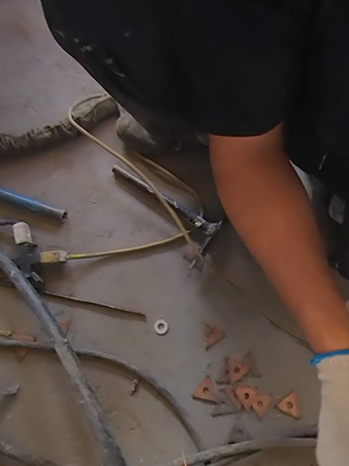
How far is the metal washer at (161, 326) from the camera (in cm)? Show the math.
Edge pixels: (161, 318), (161, 335)
Real span across the line of sight ≈ 2.9 cm
Span in the image = 335 - 318 = 17 px
Focal length ≈ 320 px
Depth = focal length * real span / span in the image = 320 * 2.9 / 17 = 54.6 cm
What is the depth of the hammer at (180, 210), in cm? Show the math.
Edge pixels: (112, 170), (219, 229)
Real span across the line of sight ≈ 23.2 cm
Span in the image = sqrt((219 - 112)^2 + (229 - 170)^2) = 122 px
Depth = focal length * real span / span in the image = 320 * 23.2 / 122 = 60.9 cm
